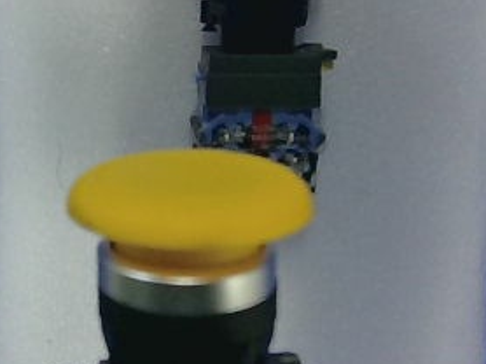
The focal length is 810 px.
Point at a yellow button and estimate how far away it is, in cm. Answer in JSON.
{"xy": [179, 200], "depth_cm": 13.5}
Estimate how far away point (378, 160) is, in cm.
26.1
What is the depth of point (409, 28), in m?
0.254
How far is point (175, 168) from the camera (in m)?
0.148
